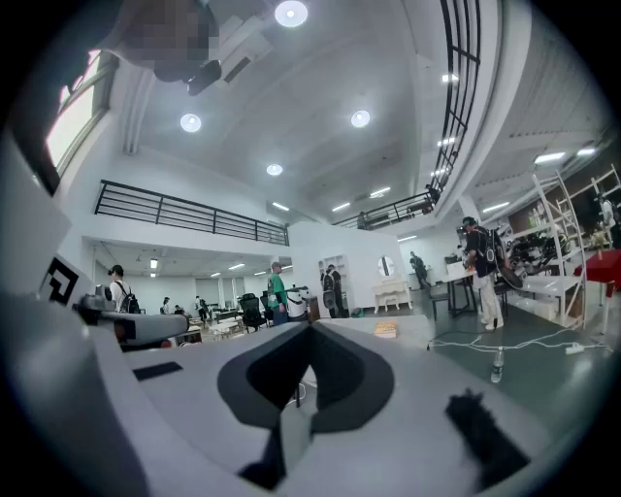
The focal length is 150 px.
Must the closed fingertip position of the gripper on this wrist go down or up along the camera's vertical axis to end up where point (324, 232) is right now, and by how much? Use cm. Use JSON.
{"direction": "up", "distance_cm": 64.9}

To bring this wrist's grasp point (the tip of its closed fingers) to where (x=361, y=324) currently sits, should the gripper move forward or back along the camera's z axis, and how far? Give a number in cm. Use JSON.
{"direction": "forward", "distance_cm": 110.7}

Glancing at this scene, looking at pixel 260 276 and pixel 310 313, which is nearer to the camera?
pixel 310 313

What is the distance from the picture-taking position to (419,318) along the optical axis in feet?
3.161

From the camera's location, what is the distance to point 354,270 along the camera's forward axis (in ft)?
13.860

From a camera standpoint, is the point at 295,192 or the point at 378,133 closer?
the point at 378,133

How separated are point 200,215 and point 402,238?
6597 mm

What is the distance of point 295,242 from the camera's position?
17.827ft

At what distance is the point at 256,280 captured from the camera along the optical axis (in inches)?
239.95

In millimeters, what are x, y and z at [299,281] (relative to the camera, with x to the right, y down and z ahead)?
(-486, 1152, 5154)

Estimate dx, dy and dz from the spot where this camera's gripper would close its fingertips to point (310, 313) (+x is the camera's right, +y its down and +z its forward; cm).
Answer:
(-8.2, 193.7, 427.3)

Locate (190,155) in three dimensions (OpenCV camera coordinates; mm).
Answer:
(-3736, -2887, 3201)

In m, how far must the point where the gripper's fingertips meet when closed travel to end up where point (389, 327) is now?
1.078

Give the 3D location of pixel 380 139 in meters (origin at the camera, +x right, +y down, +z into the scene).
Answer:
(2.381, -3.886, 4.103)

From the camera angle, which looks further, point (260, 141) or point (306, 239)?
point (306, 239)

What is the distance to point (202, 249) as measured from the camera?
9.673 ft

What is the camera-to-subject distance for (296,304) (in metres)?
4.175

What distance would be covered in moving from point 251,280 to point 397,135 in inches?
317.89

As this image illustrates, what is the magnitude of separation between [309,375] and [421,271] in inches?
208.33

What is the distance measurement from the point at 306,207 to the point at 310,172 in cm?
195.2

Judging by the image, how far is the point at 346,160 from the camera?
5.019 m

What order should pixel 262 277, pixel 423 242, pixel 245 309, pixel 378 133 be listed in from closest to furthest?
pixel 245 309 < pixel 378 133 < pixel 423 242 < pixel 262 277

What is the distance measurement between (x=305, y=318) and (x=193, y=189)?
5096 millimetres

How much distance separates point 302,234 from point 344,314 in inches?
123.00

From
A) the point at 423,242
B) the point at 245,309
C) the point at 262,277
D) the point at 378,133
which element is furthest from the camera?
the point at 262,277

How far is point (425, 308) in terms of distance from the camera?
2.765 meters

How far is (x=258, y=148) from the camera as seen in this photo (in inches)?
151.22
